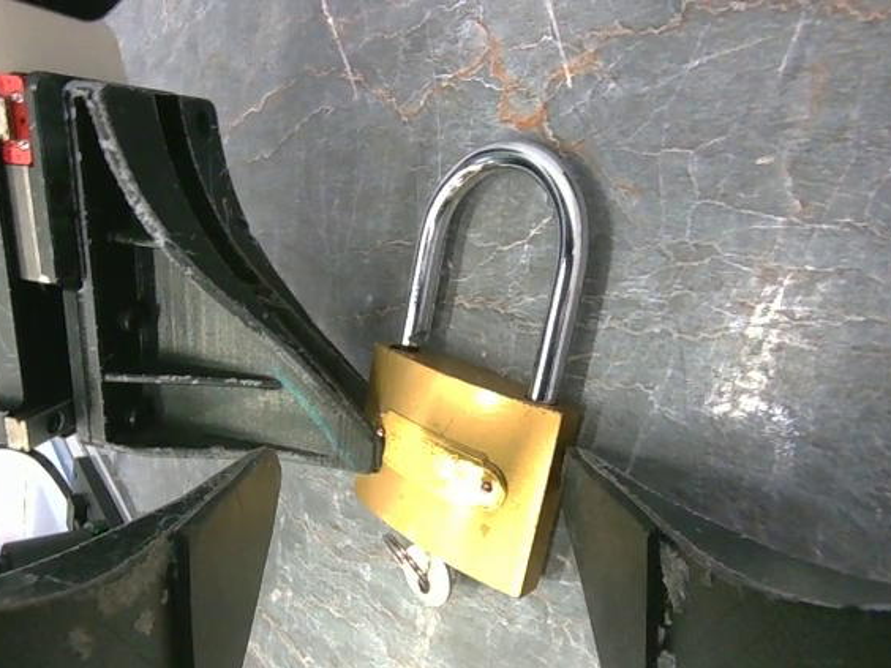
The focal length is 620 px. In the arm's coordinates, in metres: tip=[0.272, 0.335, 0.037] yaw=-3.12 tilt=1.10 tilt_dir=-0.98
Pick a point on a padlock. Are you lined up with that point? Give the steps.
Padlock: at (465, 474)
Spot straight below the gripper: (459, 460)
Error right in the image ≈ 0.002 m
Error up in the image ≈ -0.004 m
Image right, in the arm's axes = (cos(yaw), sin(yaw)) = (cos(-3.12), sin(-3.12)) = (-1.000, -0.022)
Image up, in the arm's axes = (-sin(yaw), cos(yaw)) = (0.022, -1.000)
Move = error right × image right + error up × image up = 0.002 × (-1.000, -0.022) + (-0.004) × (0.022, -1.000) = (-0.002, 0.004) m
Target = tip + move = (0.272, 0.335) + (-0.002, 0.004) = (0.270, 0.339) m
Length of the move = √((-0.002)² + 0.004²) = 0.004 m
Lined up (within 0.02 m)? 0.004 < 0.02, so yes
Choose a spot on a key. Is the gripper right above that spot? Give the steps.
Key: at (409, 569)
Spot straight below the gripper: (459, 460)
Error right in the image ≈ -0.037 m
Error up in the image ≈ -0.040 m
Image right, in the arm's axes = (cos(yaw), sin(yaw)) = (cos(-3.12), sin(-3.12)) = (-1.000, -0.022)
Image up, in the arm's axes = (-sin(yaw), cos(yaw)) = (0.022, -1.000)
Move = error right × image right + error up × image up = -0.037 × (-1.000, -0.022) + (-0.040) × (0.022, -1.000) = (0.036, 0.041) m
Target = tip + move = (0.272, 0.335) + (0.036, 0.041) = (0.308, 0.376) m
Length of the move = √(0.036² + 0.041²) = 0.055 m
Lined up (within 0.02 m)? 0.055 ≥ 0.02, so no
